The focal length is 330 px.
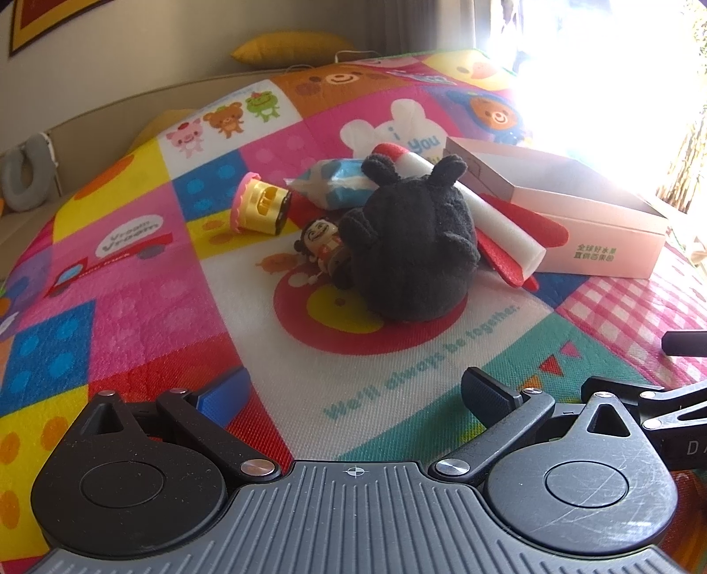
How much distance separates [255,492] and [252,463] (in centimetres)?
1.1

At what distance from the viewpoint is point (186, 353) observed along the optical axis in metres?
0.170

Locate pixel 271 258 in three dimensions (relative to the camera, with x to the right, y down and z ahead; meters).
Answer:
(-0.066, -0.026, 0.256)

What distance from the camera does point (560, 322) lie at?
0.640ft

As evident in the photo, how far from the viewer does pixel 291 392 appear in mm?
152

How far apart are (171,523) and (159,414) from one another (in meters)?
0.049

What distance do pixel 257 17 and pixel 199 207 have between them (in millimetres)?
1111

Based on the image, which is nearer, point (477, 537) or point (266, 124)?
point (477, 537)

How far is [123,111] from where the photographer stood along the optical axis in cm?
81.2

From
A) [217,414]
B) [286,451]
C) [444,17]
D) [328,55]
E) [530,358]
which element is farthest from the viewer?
[328,55]

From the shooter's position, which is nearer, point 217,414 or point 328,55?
point 217,414

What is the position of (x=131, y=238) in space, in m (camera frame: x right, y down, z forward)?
(-0.249, -0.060, 0.305)

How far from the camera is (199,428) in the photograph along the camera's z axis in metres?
0.073

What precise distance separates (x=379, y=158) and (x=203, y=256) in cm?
16.9

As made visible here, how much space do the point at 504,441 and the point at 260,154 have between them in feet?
1.374

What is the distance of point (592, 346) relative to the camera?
0.175 meters

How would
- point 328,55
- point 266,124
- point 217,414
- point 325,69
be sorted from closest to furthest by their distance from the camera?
point 217,414, point 266,124, point 325,69, point 328,55

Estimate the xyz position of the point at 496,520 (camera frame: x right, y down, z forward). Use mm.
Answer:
(26, 41, 45)

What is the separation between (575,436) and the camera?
0.063 metres

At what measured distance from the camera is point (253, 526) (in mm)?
44

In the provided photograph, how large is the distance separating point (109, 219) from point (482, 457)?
1.487 ft

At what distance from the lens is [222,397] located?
11.3 cm

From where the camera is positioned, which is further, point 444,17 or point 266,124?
point 444,17
